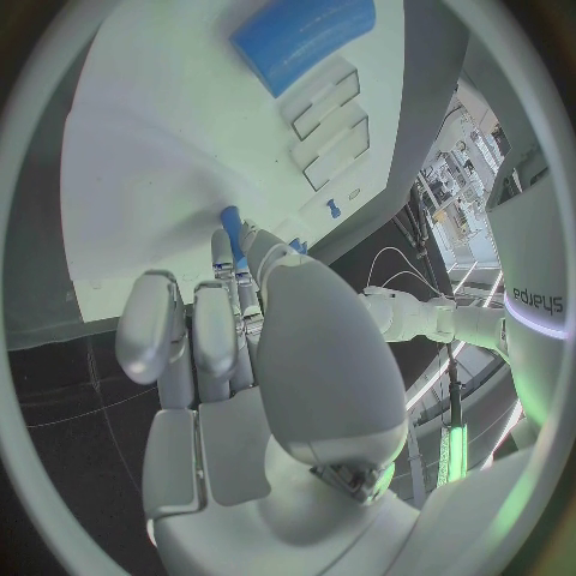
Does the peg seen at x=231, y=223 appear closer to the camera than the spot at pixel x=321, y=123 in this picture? no
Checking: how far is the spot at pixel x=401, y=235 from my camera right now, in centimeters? It's roughly 62.6 centimeters from the lens.
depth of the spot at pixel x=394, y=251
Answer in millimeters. Close to 646 millimeters.
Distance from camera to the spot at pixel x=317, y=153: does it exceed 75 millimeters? yes
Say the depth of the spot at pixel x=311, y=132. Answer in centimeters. The spot at pixel x=311, y=132 sits about 9.8 centimeters away.
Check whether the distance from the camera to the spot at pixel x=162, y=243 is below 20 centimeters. yes
